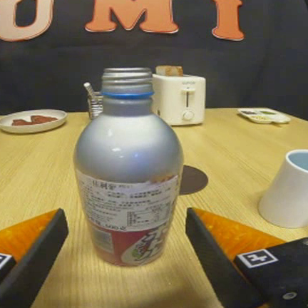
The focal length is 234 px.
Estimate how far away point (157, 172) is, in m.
0.124
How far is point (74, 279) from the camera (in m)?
0.148
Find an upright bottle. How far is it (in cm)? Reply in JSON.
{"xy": [128, 174], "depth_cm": 12.2}
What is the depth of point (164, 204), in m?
0.138
